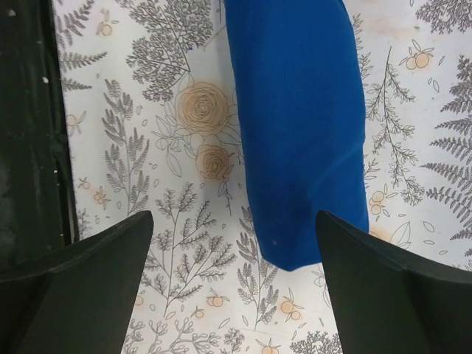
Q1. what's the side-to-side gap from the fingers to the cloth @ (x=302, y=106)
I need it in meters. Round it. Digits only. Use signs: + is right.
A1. 0.04

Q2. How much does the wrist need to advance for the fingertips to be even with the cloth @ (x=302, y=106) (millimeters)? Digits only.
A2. 52

